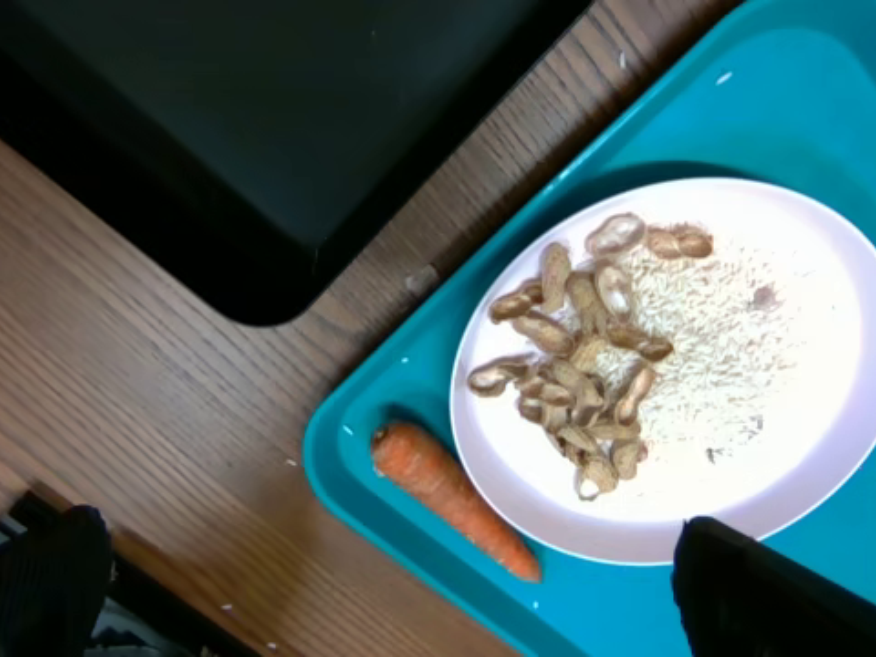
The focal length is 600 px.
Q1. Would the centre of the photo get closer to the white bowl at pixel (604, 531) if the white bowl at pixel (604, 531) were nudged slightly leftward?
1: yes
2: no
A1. 1: yes

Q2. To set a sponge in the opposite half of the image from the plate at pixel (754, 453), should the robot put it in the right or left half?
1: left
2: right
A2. 1: left

